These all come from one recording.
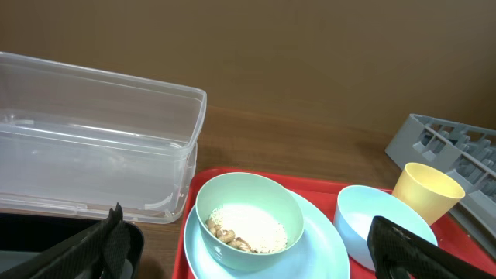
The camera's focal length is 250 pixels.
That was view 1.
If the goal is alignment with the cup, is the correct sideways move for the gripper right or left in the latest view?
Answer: right
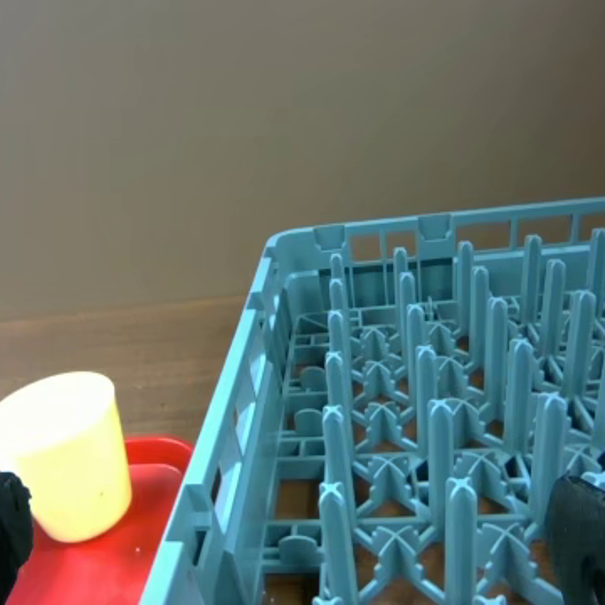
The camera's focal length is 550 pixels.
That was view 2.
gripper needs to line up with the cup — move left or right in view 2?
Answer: left
